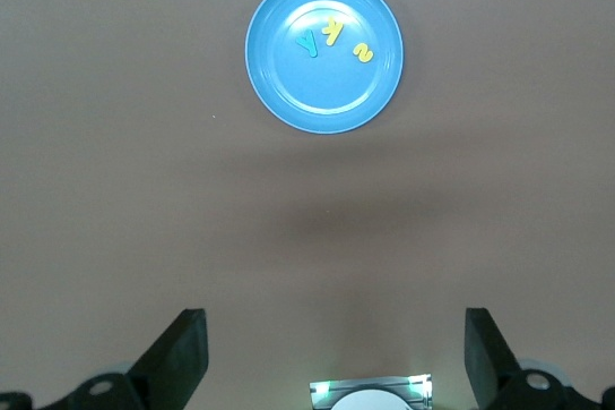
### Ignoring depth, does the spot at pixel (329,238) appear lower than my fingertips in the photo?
No

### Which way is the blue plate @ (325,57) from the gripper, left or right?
Left

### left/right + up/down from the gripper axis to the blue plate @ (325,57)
1.7 inches to the left, 5.8 inches up

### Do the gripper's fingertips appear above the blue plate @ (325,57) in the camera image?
No

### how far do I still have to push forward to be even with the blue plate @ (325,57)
16.3 inches

